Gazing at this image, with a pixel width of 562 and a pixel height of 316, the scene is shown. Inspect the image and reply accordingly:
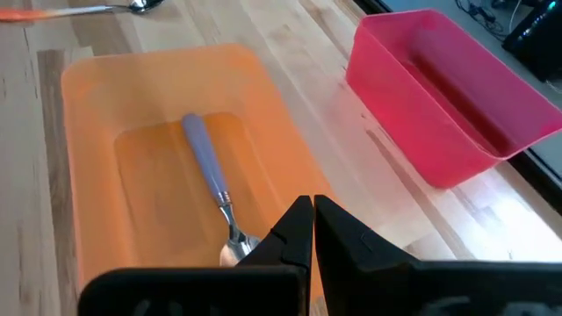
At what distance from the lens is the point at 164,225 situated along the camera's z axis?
0.658 feet

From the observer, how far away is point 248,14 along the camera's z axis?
0.36 meters

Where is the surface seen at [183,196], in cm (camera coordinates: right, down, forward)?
(-7.7, 2.8, 21.5)

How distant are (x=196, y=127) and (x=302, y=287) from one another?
0.748ft

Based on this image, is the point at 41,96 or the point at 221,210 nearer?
the point at 221,210

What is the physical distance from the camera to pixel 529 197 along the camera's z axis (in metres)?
0.29

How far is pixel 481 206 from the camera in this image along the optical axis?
268mm

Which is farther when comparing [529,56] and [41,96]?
[529,56]

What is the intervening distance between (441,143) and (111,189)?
0.854 ft

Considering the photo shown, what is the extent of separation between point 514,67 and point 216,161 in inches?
111.80

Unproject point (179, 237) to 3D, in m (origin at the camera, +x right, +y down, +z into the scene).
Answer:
(-0.075, 0.055, 0.198)

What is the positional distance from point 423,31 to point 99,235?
379mm

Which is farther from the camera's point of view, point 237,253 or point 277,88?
point 277,88

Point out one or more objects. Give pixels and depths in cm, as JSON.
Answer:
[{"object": "purple-handled spoon", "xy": [206, 171], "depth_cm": 22.3}, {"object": "orange bin", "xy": [97, 132], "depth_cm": 20.5}]

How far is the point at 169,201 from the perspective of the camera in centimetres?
21.1

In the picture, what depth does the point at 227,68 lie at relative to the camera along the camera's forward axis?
0.23 m

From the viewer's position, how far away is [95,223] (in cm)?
15.3

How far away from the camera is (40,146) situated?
8.41 inches
